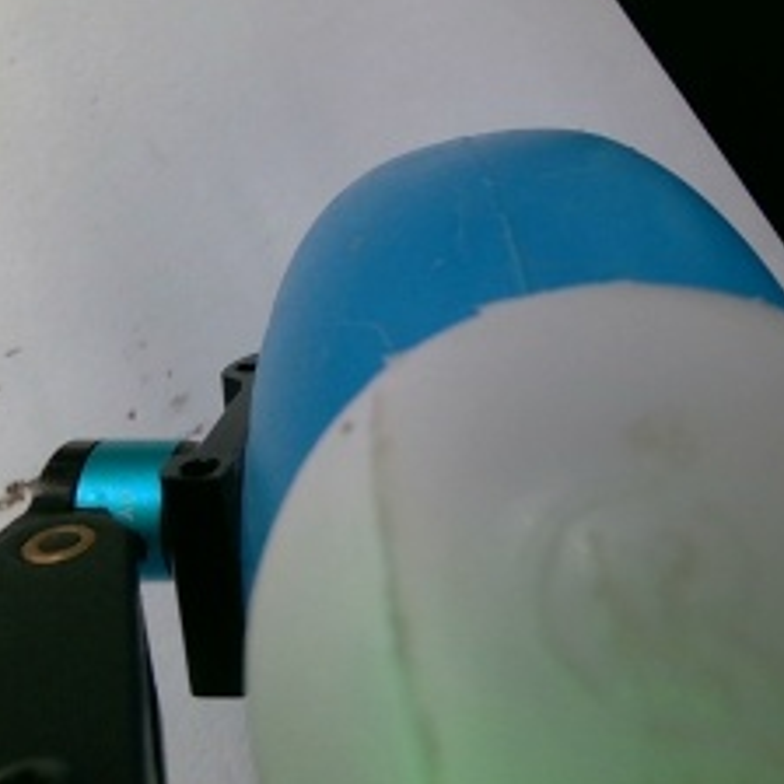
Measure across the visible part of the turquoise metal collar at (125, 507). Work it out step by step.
Real span ~ 1.2 cm
Edges: (73, 503), (160, 510)
Span in the image = sqrt((160 - 73)**2 + (510 - 503)**2) = 87 px
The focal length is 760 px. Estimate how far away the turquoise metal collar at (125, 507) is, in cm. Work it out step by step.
Depth = focal length * real span / span in the image = 760 * 1.2 / 87 = 10.5 cm
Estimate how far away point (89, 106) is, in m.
0.26
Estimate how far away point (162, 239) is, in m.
0.24
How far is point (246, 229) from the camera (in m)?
0.24
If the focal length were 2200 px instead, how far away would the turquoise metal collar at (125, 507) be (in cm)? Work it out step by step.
Depth = focal length * real span / span in the image = 2200 * 1.2 / 87 = 30.3 cm
